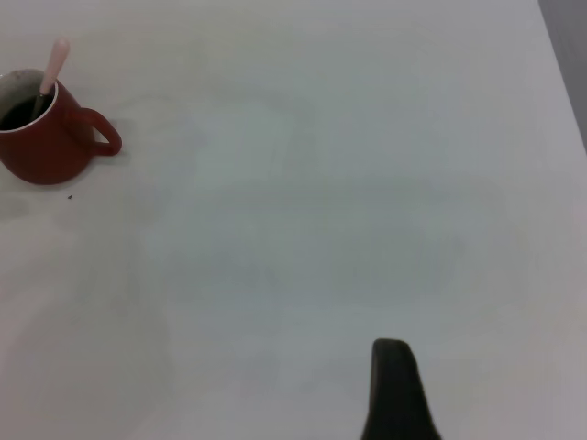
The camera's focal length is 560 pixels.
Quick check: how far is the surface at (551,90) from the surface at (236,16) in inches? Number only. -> 14.8
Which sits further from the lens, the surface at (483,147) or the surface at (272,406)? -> surface at (483,147)
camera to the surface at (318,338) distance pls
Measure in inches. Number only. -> 19.1
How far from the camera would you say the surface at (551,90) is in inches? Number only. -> 24.0
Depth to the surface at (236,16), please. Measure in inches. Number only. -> 27.2
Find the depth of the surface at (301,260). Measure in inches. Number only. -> 20.6
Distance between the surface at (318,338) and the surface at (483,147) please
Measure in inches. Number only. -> 10.5
